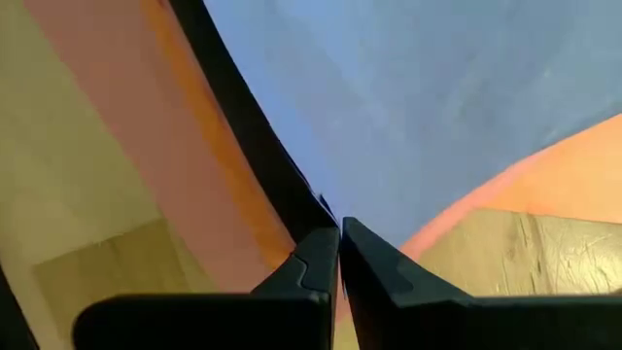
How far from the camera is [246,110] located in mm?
127

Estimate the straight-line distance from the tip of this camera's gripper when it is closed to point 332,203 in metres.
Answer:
0.031

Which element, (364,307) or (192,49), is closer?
(364,307)

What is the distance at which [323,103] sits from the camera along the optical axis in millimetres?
137

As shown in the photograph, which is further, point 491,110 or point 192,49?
point 491,110

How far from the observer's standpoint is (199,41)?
121 millimetres

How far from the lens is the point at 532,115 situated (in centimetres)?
17.0

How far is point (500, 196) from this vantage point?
6.58 inches

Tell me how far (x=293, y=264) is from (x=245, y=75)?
0.283 feet

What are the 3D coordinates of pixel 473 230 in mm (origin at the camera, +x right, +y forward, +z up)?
(84, 162, -28)

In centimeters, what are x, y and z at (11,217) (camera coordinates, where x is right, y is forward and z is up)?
(-10.2, 10.6, -1.4)

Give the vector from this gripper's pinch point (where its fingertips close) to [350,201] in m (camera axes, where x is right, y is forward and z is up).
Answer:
(0.007, 0.033, 0.007)

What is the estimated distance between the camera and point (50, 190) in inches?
4.28

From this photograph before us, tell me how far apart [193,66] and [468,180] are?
13.9cm

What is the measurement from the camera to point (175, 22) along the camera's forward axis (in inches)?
4.70

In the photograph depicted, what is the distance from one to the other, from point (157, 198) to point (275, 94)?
0.062m

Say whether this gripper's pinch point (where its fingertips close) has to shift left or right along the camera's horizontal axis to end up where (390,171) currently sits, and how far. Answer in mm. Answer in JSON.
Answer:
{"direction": "right", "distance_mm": 26}

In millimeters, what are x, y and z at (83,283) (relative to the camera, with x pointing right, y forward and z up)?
(-82, 112, -38)

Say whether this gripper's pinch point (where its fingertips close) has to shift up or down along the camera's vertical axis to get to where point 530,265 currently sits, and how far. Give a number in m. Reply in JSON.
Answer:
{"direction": "down", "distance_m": 0.031}

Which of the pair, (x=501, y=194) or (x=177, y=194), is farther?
(x=501, y=194)

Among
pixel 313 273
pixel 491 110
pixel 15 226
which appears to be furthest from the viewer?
pixel 491 110

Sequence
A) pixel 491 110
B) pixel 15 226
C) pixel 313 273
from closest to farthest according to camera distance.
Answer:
pixel 313 273 < pixel 15 226 < pixel 491 110

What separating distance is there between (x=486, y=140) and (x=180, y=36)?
5.97 inches

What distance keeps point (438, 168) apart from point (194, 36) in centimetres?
12.4

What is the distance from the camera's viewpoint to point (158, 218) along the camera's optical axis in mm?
119

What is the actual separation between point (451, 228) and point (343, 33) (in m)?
0.108

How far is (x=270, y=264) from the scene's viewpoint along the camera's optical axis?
131mm
